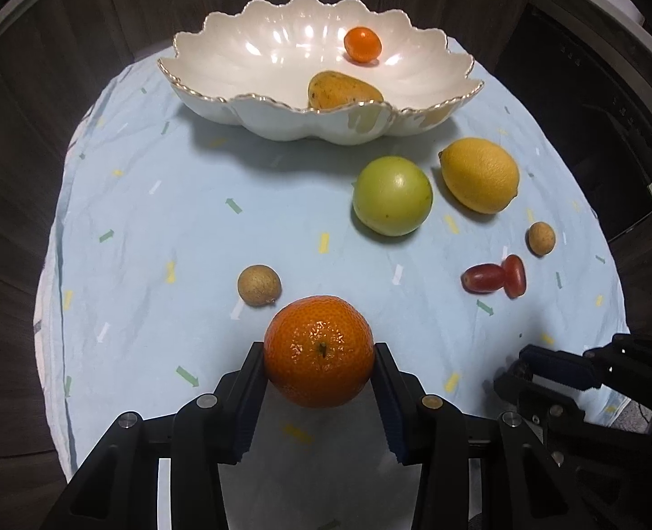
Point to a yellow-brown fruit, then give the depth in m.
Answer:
(341, 91), 0.178 m

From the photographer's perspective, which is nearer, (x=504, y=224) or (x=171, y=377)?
(x=171, y=377)

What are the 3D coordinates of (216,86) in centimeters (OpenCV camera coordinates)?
(-10.0, -16.8, 20.6)

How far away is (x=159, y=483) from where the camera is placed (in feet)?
0.336

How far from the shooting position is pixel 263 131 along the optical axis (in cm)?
16.0

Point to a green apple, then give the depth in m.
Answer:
(392, 196), 0.145 m

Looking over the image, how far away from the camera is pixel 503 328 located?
15.9 cm

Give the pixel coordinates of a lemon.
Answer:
(480,174)

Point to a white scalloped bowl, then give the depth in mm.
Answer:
(276, 116), 140 mm

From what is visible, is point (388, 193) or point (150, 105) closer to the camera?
point (388, 193)

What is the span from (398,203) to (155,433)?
0.493ft

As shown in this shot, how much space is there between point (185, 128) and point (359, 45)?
7.84 inches

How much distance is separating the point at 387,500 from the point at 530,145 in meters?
0.363

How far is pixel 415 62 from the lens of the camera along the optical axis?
0.242m

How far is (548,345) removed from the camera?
0.156 m

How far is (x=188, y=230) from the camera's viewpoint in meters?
0.167

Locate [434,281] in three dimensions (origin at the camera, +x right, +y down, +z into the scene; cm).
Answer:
(6.9, 1.0, 16.8)

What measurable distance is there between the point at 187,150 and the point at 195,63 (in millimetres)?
98

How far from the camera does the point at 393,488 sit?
11.6 centimetres

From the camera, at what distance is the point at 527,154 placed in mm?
232

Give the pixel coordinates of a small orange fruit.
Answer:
[363, 43]

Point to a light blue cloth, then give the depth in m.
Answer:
(163, 225), 0.167 m

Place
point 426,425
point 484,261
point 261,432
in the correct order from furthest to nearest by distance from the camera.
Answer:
1. point 484,261
2. point 261,432
3. point 426,425
